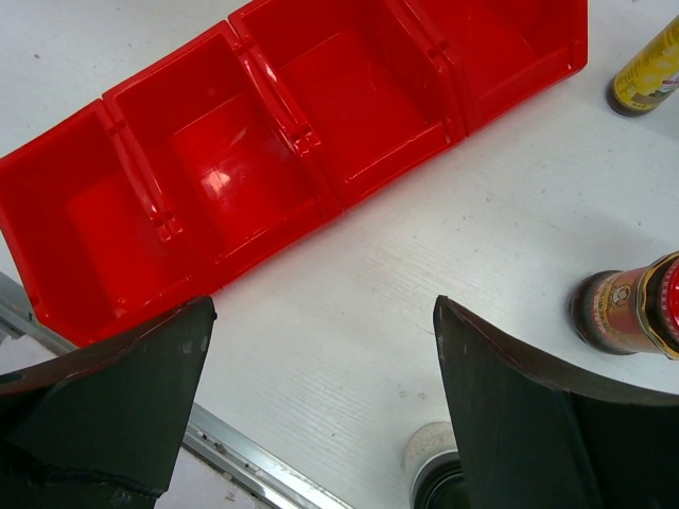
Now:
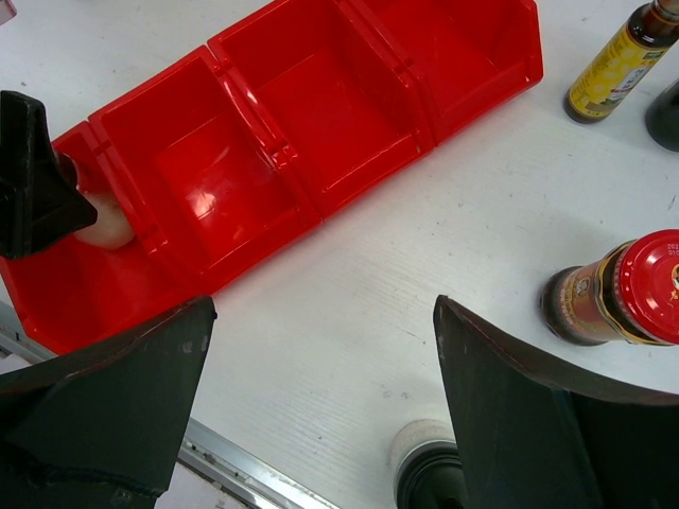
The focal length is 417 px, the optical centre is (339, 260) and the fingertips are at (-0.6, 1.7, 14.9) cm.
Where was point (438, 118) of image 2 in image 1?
[471, 106]
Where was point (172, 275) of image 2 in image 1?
[186, 264]
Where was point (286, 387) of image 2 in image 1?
[300, 382]
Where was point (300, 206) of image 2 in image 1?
[321, 196]
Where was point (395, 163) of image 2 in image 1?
[422, 154]
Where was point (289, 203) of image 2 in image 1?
[309, 192]
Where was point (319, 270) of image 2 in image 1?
[338, 263]
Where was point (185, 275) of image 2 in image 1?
[199, 264]
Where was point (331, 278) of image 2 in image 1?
[350, 271]
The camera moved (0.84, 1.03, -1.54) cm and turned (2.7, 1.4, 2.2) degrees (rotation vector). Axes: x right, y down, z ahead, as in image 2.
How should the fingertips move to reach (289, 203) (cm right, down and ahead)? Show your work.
In image 1: (309, 192)
Lens distortion: small
With the camera's turn undone = (309, 192) rotated by (-2.7, -1.4, -2.2) degrees = (297, 213)
Disparity in y = 213 - 203 = 10 px
Pixels from centre = 213 - 260 = -47 px
Depth = (focal length × move down - pixels from centre × move ahead) / disparity = (417 × 1.03 - (-47) × (-1.54)) / 10 = (429.51 - 72.38) / 10 = 357.13 / 10 = 35.7 cm
Right of the camera ≈ -4.4 cm
Down from the camera ≈ -5.0 cm
From the fingertips = (right, down, depth) - fingertips = (-4.4, -5.0, 35.7) - (-0.6, 1.7, 14.9) = (-3.8, -6.7, 20.8) cm
Is that point where the fingertips would close? no
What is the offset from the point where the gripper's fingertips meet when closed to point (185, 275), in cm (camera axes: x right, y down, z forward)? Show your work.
In image 1: (199, 264)
Lens distortion: small
With the camera's turn undone = (199, 264) rotated by (-2.7, -1.4, -2.2) degrees = (188, 289)
Disparity in y = 289 - 275 = 14 px
Pixels from centre = 289 - 260 = 29 px
Depth = (focal length × move down - pixels from centre × move ahead) / disparity = (417 × 1.03 - 29 × (-1.54)) / 14 = (429.51 - (-44.66)) / 14 = 474.17 / 14 = 33.9 cm
Right of the camera = (x - centre x) × depth / focal length = (185 - 339) × 33.9 / 417 = -12.5 cm
Down from the camera = (y - centre y) × depth / focal length = (275 - 260) × 33.9 / 417 = 1.2 cm
From the fingertips = (right, down, depth) - fingertips = (-12.5, 1.2, 33.9) - (-0.6, 1.7, 14.9) = (-11.9, -0.5, 19.0) cm
Is that point where the fingertips would close? no
